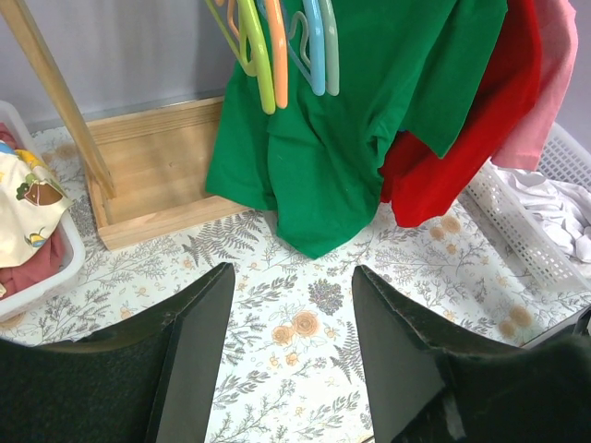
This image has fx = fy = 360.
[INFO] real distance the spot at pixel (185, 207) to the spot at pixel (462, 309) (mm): 505
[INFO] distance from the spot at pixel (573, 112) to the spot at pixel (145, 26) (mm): 861
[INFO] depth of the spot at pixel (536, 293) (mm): 667
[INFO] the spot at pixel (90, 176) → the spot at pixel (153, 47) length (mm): 282
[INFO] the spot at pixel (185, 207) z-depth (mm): 583
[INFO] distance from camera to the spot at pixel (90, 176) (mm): 575
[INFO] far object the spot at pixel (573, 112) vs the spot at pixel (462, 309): spot at pixel (573, 112)
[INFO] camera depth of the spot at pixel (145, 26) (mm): 632
